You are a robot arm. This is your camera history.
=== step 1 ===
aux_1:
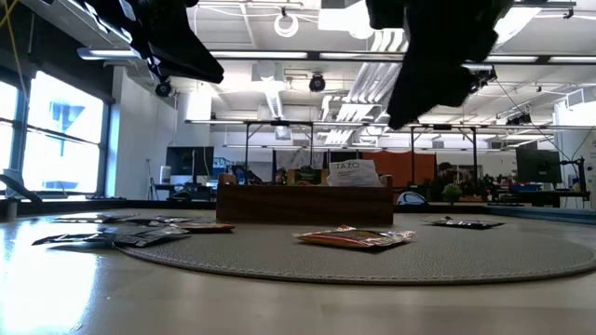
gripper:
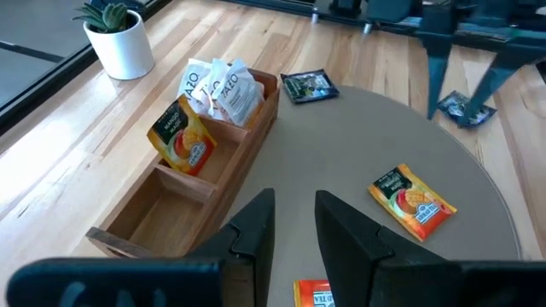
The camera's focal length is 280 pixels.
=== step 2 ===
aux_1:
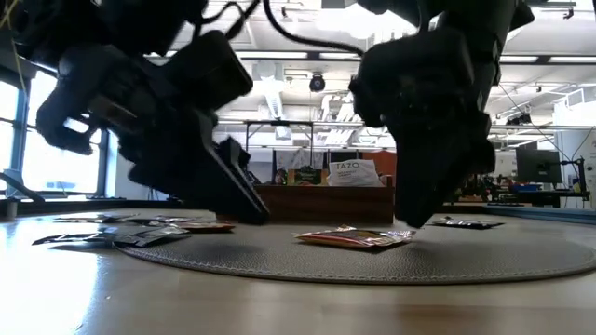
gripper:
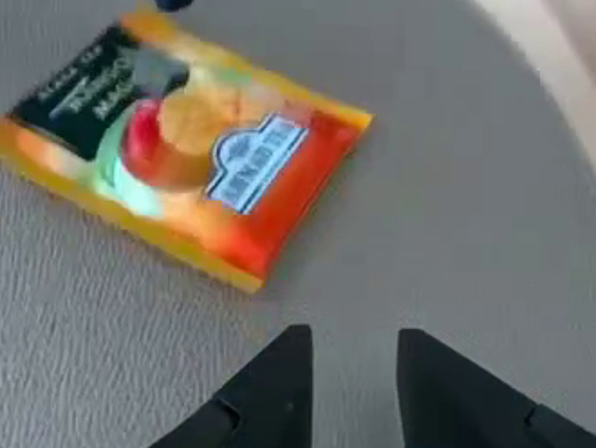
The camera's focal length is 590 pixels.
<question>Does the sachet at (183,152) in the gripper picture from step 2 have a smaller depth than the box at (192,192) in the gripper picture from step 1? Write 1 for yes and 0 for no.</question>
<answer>1</answer>
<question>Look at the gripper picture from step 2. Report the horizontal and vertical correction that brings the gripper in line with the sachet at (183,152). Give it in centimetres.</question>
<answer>4.2 cm to the left / 3.0 cm up</answer>
